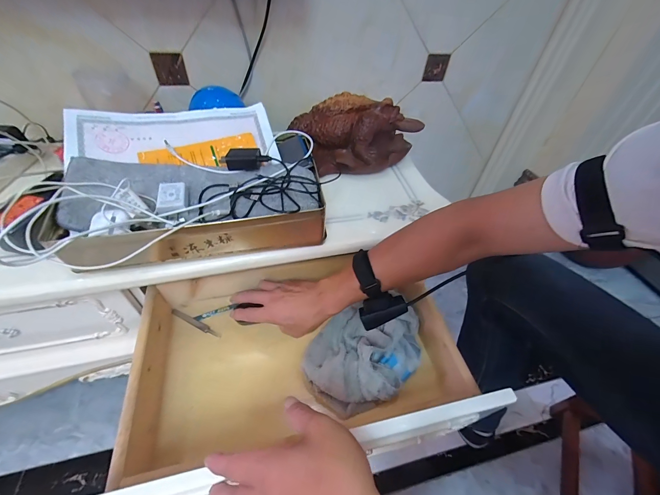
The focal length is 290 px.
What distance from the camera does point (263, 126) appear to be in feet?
1.67

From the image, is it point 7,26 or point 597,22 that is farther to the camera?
point 597,22

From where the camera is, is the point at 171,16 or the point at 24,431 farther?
the point at 24,431

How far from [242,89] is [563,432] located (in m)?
1.12

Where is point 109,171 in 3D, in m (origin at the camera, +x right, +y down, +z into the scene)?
(-0.314, -0.108, 0.411)

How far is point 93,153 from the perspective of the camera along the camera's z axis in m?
0.41

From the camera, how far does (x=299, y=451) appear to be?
8.99 inches

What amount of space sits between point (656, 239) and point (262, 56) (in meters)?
0.67

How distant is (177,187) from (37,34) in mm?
423

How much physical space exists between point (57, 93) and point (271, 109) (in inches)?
16.09

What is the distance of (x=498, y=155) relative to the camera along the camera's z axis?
1.02 m

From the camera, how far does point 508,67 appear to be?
0.97 metres

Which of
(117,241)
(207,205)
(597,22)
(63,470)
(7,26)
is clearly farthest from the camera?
(597,22)

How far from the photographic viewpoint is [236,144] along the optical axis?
19.15 inches

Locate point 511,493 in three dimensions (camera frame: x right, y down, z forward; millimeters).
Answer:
(400, 543, 641)

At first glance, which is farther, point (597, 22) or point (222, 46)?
point (597, 22)

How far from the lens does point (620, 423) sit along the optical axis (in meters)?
0.44

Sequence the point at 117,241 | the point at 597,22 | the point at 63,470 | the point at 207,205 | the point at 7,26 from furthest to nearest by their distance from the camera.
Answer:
the point at 597,22 → the point at 63,470 → the point at 7,26 → the point at 207,205 → the point at 117,241

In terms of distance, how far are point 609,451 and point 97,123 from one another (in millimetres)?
1239

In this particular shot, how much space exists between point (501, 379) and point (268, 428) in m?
0.43

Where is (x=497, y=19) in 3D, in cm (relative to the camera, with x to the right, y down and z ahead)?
(41.9, -57.2, 72.7)

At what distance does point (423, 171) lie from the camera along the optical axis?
1.07 metres

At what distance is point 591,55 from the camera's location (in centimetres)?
79.4
